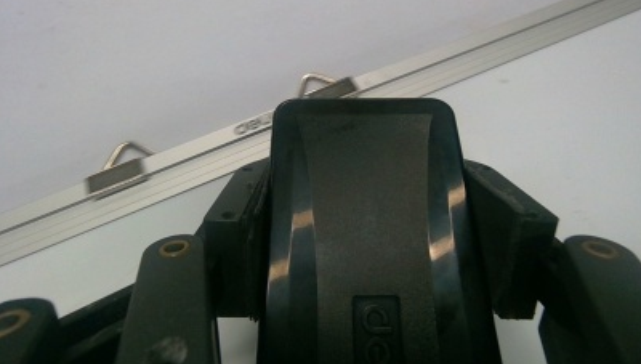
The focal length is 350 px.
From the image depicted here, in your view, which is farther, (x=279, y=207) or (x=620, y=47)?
(x=620, y=47)

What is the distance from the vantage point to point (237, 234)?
67 millimetres

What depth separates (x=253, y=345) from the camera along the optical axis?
9.2 cm

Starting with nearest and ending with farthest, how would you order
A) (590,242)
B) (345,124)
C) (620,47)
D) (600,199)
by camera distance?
(590,242) < (345,124) < (600,199) < (620,47)

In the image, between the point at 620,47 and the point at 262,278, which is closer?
the point at 262,278

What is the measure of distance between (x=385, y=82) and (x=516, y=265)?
8.2 centimetres

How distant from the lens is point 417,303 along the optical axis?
0.068 meters

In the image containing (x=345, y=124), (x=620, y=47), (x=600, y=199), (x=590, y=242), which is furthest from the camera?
(x=620, y=47)

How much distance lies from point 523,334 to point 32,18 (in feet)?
0.792

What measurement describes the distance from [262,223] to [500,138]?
92mm

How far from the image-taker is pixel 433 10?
163mm

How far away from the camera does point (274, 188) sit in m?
0.082

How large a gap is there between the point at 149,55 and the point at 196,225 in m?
0.092

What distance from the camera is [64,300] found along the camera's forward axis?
0.103 meters

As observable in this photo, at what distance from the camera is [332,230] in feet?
0.247

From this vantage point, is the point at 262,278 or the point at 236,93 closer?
the point at 262,278

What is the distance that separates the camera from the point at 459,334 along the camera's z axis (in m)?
0.065

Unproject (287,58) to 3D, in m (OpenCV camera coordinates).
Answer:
(-0.014, -0.054, 0.153)

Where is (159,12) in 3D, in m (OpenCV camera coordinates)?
(-0.078, -0.082, 0.168)

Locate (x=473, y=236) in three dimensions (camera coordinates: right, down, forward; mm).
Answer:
(34, 12, 78)

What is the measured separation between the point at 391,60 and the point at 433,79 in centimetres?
2.8

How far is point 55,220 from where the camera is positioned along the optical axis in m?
0.111
